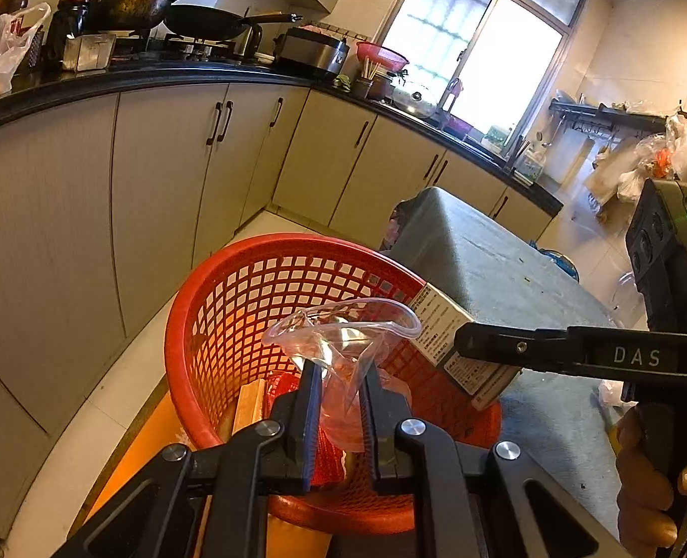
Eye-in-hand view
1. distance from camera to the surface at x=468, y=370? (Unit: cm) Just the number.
15.4
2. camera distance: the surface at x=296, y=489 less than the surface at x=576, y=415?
Yes.
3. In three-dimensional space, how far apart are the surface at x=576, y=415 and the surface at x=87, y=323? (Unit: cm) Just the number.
87.0
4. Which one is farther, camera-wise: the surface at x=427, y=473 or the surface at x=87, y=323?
surface at x=87, y=323
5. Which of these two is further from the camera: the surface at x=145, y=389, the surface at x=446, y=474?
surface at x=145, y=389
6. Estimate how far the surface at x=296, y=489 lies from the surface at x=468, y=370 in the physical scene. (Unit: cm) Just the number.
12.1
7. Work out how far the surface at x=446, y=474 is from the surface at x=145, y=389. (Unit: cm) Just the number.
92.1
